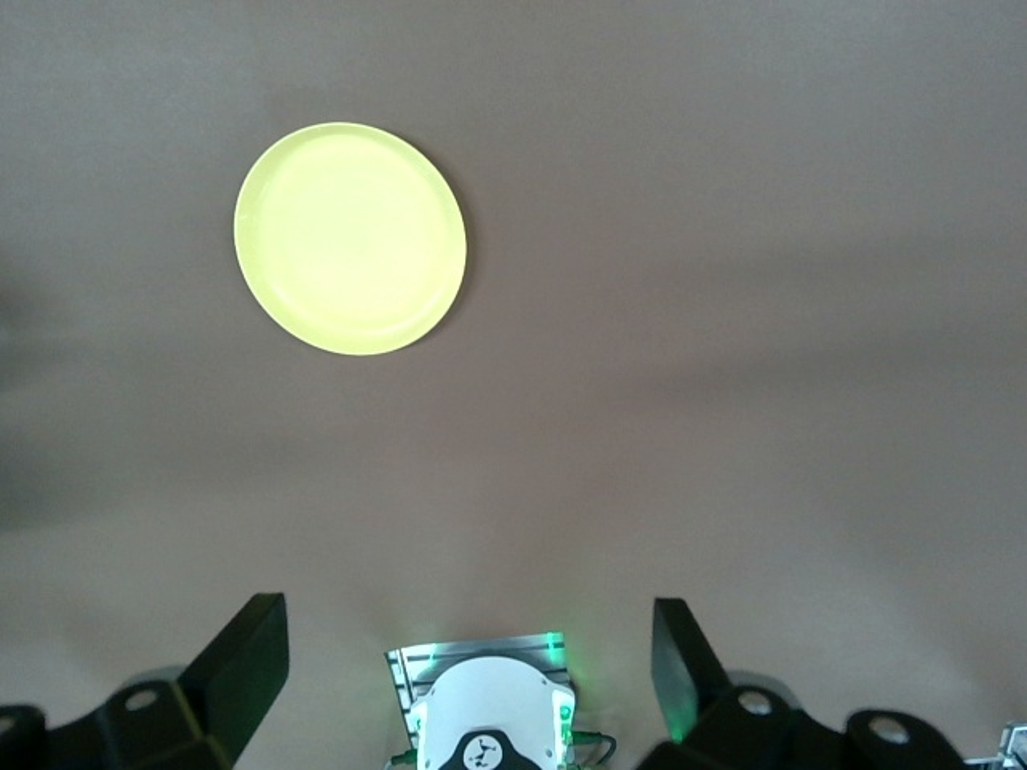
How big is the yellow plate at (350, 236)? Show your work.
Actual size ~ 18.5 cm
Opposite edges: (297, 132), (404, 346)
Size in pixels = sqrt((404 - 297)**2 + (346 - 132)**2) = 239 px
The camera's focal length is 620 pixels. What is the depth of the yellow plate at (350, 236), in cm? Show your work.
Depth = focal length * actual size / size in pixels = 620 * 18.5 / 239 = 48.0 cm
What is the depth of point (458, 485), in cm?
60.3
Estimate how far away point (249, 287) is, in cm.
52.4
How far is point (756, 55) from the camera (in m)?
0.464
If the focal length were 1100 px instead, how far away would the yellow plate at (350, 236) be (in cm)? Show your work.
Depth = focal length * actual size / size in pixels = 1100 * 18.5 / 239 = 85.1 cm
